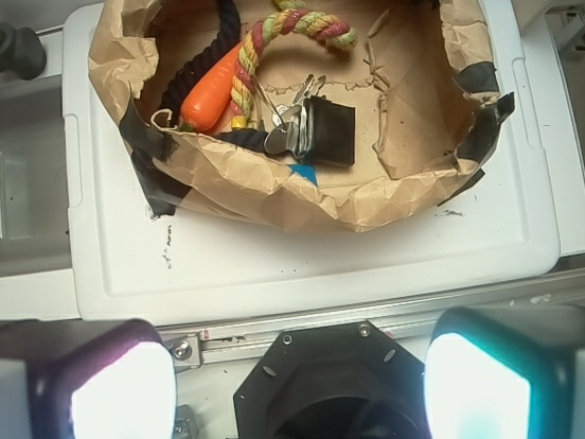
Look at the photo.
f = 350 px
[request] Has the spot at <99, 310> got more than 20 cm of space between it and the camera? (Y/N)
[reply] Y
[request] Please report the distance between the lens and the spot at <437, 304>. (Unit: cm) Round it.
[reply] 33
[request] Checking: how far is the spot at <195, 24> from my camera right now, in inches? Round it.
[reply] 13
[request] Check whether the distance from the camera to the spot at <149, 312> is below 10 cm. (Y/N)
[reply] N
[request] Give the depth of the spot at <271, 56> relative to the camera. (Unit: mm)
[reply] 329
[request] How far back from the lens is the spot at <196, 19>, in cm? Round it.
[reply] 33
